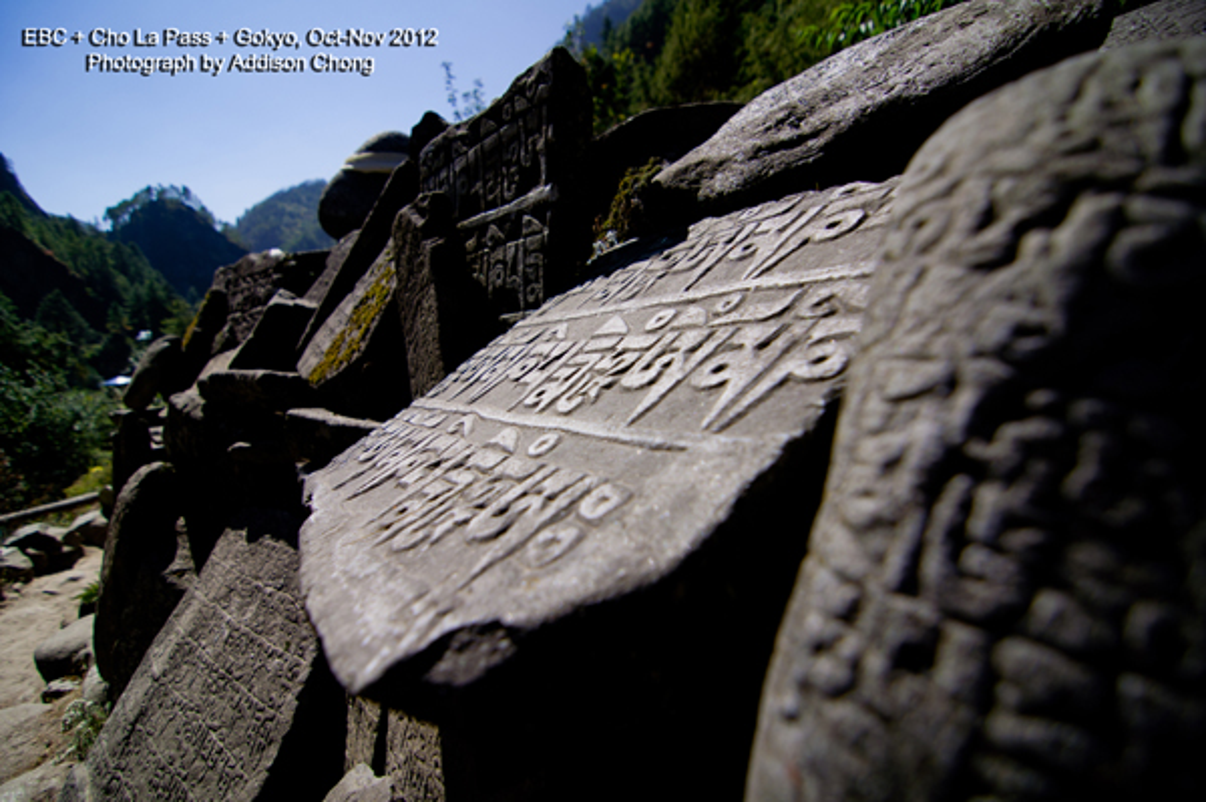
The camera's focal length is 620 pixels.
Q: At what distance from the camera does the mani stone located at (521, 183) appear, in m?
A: That's 0.936 m.
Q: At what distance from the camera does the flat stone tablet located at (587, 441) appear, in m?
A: That's 0.509 m.
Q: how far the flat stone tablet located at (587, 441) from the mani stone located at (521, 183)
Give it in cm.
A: That's roughly 57.0 cm.
